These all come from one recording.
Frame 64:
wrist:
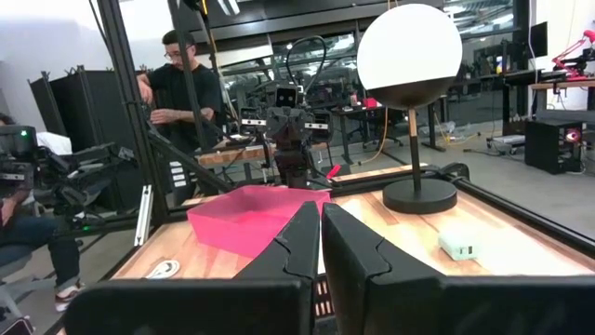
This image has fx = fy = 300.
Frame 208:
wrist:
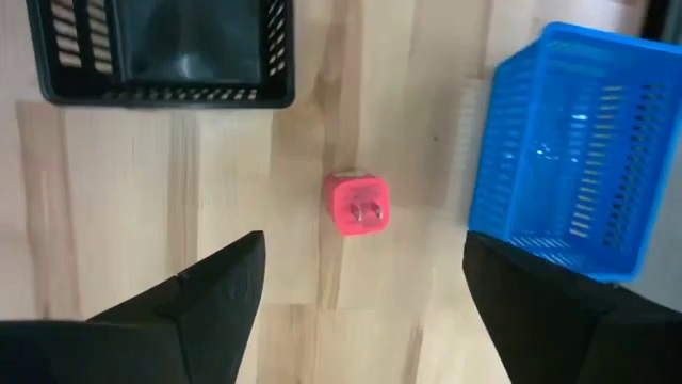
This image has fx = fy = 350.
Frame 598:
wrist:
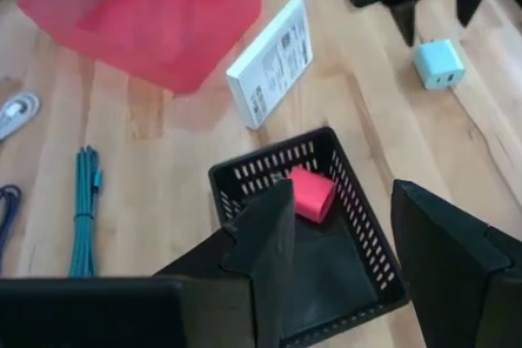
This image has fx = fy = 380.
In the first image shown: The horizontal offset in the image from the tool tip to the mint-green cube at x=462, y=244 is 236mm right.
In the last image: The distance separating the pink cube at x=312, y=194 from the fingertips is 225mm.
